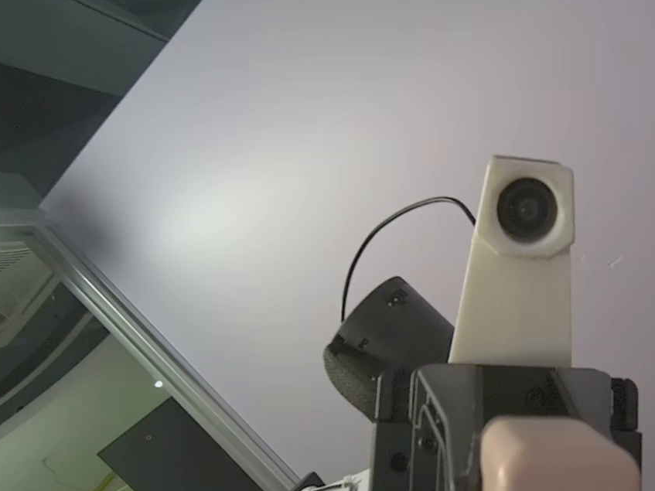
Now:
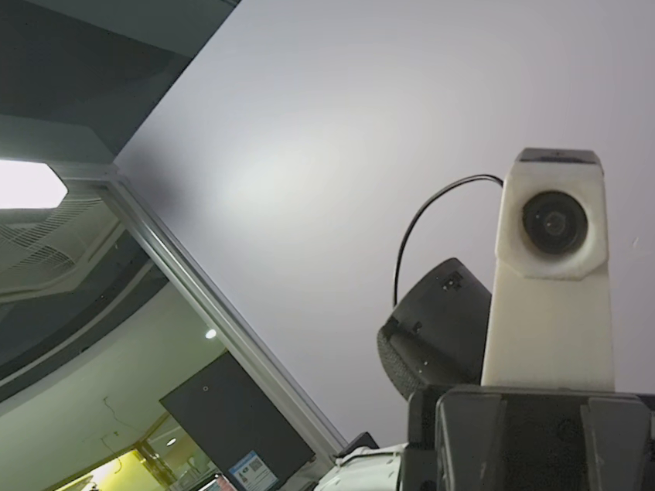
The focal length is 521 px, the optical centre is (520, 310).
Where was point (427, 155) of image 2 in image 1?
[371, 184]
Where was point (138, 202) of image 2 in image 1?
[68, 248]
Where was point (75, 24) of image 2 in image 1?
[0, 68]
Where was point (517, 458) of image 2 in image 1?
moved
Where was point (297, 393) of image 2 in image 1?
[248, 434]
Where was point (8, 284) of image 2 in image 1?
out of view
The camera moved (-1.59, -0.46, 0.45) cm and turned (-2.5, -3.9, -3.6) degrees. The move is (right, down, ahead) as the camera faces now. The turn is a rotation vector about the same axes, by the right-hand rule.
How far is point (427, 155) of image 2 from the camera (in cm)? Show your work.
Match in image 1: (371, 184)
Lens distortion: small, but non-square pixels can throw off triangulation
Estimated depth ≈ 64.9 cm
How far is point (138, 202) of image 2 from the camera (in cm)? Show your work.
Match in image 1: (68, 248)
Lens distortion: small, but non-square pixels can throw off triangulation
Estimated depth ≈ 70.9 cm
